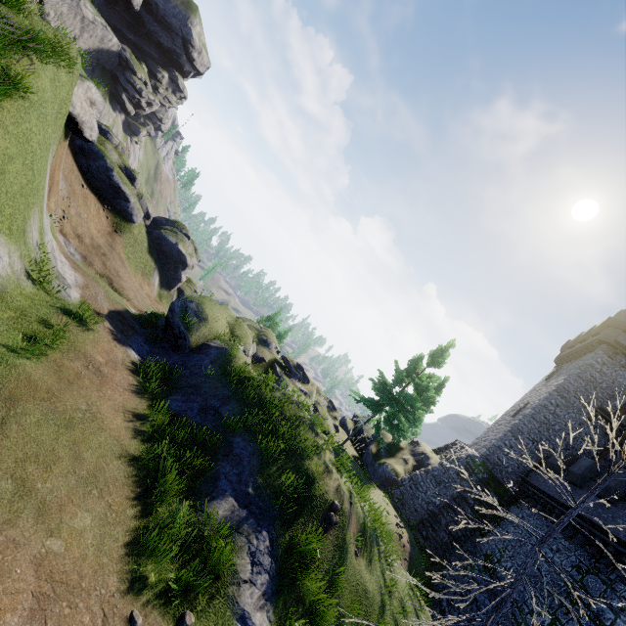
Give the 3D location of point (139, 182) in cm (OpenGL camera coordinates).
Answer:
(-1518, 1142, -2738)

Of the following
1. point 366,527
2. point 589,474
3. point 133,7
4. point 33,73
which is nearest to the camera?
point 33,73

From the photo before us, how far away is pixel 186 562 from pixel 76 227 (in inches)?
842

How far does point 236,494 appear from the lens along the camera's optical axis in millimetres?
8961

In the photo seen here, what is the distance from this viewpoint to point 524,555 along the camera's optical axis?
58.8 feet

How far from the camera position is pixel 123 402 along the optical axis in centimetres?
1002

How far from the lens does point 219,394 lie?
41.6 ft

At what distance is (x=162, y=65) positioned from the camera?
197ft

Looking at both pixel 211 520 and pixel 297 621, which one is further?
pixel 211 520

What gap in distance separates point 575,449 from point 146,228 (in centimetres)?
4045

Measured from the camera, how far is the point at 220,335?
18.3 m

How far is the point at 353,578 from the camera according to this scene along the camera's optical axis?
32.7 ft

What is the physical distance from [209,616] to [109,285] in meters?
18.8

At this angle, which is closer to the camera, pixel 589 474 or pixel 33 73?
pixel 33 73

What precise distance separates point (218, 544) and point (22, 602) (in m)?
3.97

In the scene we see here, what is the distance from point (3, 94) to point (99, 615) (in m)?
12.1

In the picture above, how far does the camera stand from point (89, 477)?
6969mm

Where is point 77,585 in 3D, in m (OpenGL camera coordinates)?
(-3.93, -4.55, -5.22)

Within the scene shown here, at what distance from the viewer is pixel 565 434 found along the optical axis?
24344 millimetres

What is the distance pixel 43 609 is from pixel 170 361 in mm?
9641

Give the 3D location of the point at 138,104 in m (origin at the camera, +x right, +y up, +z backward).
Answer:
(-32.77, 39.20, -58.75)

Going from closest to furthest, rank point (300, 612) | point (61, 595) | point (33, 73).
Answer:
point (61, 595) → point (300, 612) → point (33, 73)

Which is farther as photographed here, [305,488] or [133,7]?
[133,7]
